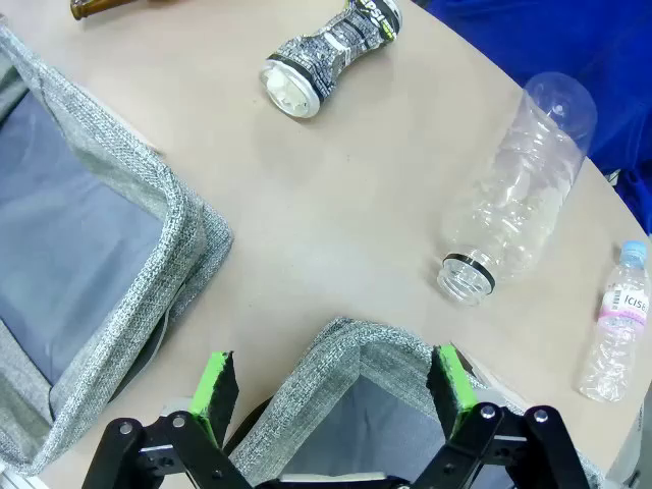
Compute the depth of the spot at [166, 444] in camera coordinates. 8.5 cm
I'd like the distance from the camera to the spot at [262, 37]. 29.7 cm
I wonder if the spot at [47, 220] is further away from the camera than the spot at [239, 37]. No
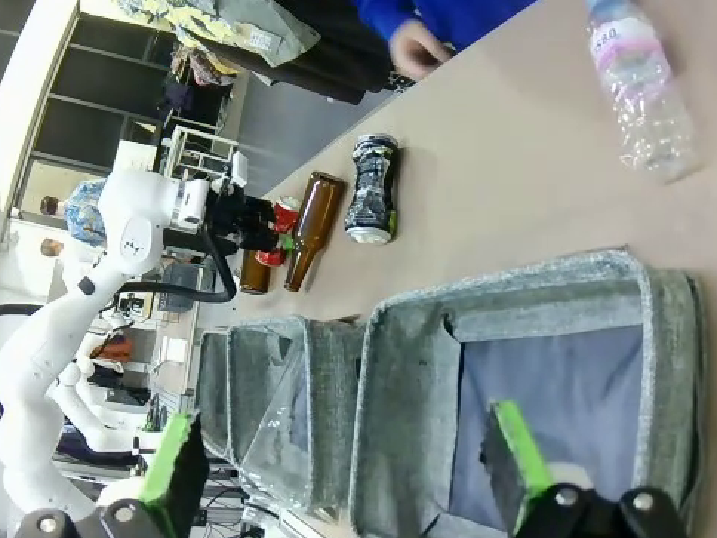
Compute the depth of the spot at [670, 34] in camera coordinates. 33.6 cm
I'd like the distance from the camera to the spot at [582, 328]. 36.6 cm
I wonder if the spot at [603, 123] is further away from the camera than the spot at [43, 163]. No
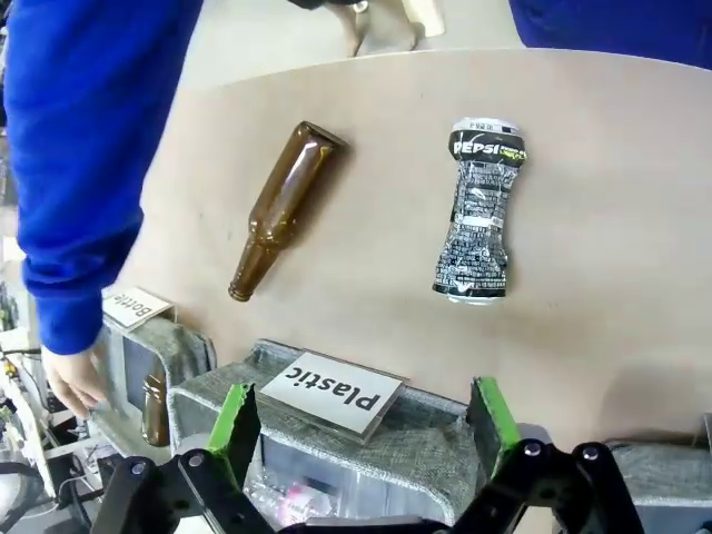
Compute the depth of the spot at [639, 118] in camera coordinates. 24.1 cm
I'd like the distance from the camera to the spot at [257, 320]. 44.9 cm
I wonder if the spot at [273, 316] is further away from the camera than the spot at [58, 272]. Yes
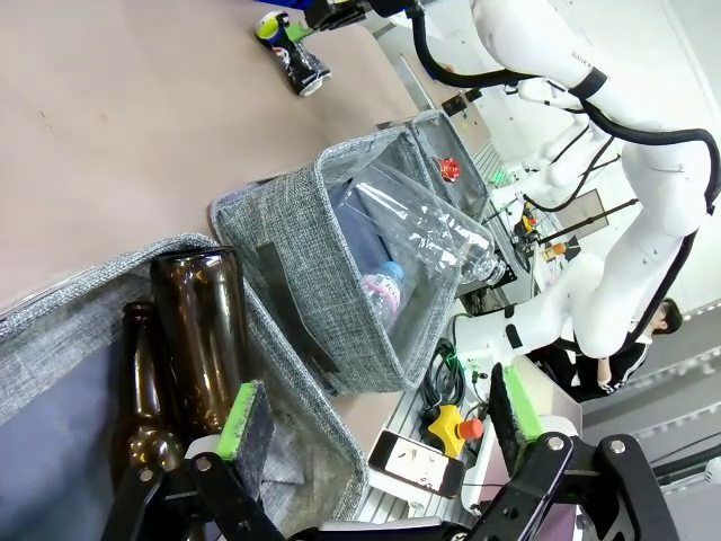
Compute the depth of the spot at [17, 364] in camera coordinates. 17.5 cm
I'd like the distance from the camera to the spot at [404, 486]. 55.9 cm
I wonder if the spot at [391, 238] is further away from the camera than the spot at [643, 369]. No
